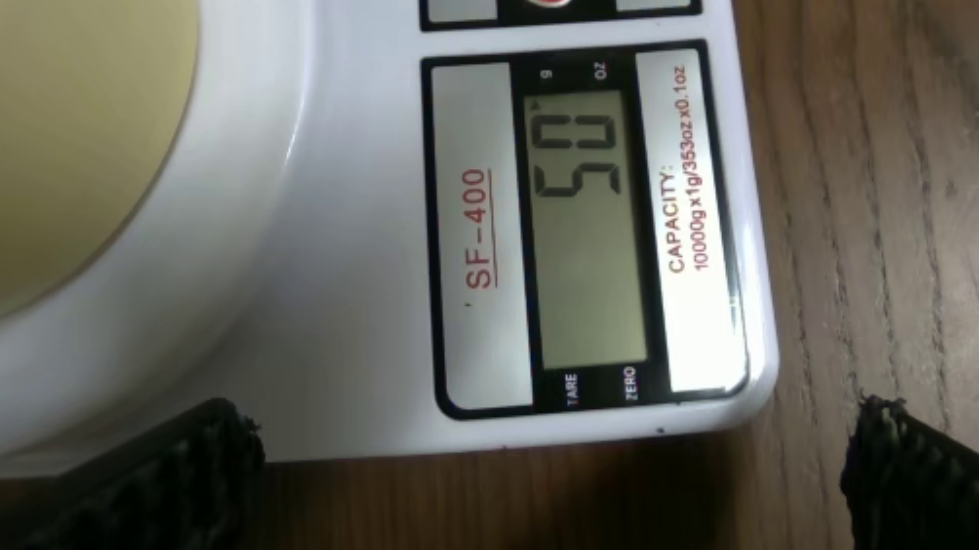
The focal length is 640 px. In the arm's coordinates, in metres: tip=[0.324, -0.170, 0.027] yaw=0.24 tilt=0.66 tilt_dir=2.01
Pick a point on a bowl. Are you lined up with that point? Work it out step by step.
Bowl: pixel (61, 94)
Spot straight below the gripper: (564, 431)
Gap right in the picture ≈ -0.054 m
Gap up in the picture ≈ 0.043 m
Picture right, in the arm's axes = (cos(yaw), sin(yaw)) = (cos(0.24), sin(0.24)) = (0.971, 0.238)
Picture up, in the arm's axes = (-sin(yaw), cos(yaw)) = (-0.238, 0.971)
Move = gap right × picture right + gap up × picture up = -0.054 × (0.971, 0.238) + 0.043 × (-0.238, 0.971) = (-0.063, 0.029) m
Goal = tip + move = (0.324, -0.170) + (-0.063, 0.029) = (0.261, -0.141) m
Distance to move = √((-0.063)² + 0.029²) = 0.069 m
Lined up (within 0.02 m)? 0.069 ≥ 0.02, so no
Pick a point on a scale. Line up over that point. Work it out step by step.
Scale: pixel (433, 260)
Spot straight below the gripper: (564, 431)
Gap right in the picture ≈ -0.024 m
Gap up in the picture ≈ 0.029 m
Picture right, in the arm's axes = (cos(yaw), sin(yaw)) = (cos(0.24), sin(0.24)) = (0.971, 0.238)
Picture up, in the arm's axes = (-sin(yaw), cos(yaw)) = (-0.238, 0.971)
Move = gap right × picture right + gap up × picture up = -0.024 × (0.971, 0.238) + 0.029 × (-0.238, 0.971) = (-0.030, 0.022) m
Goal = tip + move = (0.324, -0.170) + (-0.030, 0.022) = (0.294, -0.148) m
Distance to move = √((-0.030)² + 0.022²) = 0.037 m
Lined up already (within 0.02 m)? 0.037 ≥ 0.02, so no
